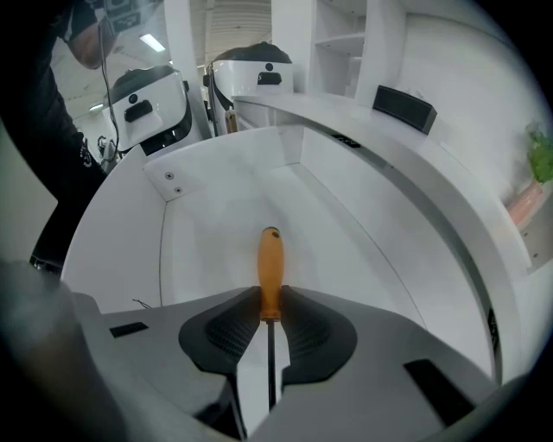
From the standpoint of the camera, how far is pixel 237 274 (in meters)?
0.138

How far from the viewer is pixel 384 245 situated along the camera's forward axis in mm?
133

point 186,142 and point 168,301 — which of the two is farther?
point 186,142

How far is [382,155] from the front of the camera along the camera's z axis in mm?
68

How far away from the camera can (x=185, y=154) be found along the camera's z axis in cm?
16.3

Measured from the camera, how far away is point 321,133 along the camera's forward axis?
173 mm

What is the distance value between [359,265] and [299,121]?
245mm

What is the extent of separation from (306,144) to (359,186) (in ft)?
0.413

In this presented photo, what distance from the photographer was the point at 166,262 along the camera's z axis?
143 millimetres

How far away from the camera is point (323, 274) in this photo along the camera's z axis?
13.4 cm

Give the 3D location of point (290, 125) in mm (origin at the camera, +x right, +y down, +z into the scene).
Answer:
(25, -163, 191)

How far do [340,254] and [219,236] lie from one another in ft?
0.501

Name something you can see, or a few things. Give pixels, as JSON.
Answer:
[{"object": "orange-handled screwdriver", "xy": [270, 268]}]

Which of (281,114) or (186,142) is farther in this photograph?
(186,142)

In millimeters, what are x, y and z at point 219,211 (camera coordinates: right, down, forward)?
(-84, -14, 185)

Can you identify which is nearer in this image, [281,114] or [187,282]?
[187,282]

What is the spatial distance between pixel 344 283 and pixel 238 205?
0.573 ft

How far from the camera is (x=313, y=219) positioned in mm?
173
